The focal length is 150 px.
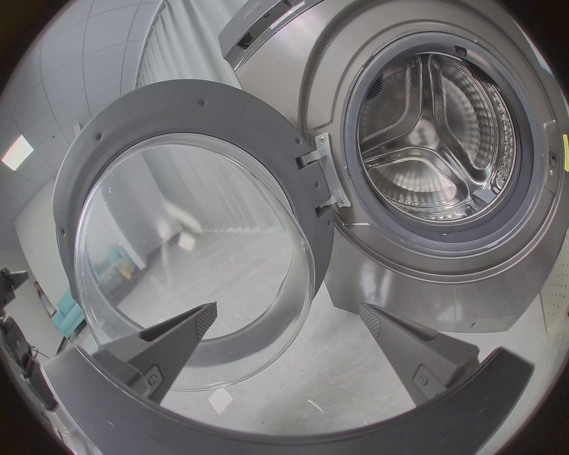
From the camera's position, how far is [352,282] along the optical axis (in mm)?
330

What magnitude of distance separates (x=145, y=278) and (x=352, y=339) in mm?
2376

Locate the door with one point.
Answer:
(177, 106)

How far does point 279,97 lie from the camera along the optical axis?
20.2cm

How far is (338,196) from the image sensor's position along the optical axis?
218mm

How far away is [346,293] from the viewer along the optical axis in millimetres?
377

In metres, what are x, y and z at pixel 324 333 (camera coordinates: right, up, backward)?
(0.130, -0.348, -0.435)

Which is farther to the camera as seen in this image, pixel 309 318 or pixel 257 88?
pixel 309 318

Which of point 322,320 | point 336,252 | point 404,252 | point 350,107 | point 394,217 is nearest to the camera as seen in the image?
point 350,107

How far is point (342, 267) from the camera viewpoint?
0.32 m

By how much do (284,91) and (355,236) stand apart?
0.26 metres

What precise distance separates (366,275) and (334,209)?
15.1 centimetres

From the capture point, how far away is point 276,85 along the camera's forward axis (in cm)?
18.9

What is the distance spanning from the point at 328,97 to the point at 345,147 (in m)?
0.07

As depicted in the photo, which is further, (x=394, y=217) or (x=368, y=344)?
(x=368, y=344)

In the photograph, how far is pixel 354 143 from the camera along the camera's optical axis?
0.18 meters

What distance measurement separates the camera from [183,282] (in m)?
1.10

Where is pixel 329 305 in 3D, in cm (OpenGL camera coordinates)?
(16.6, -29.1, -51.9)
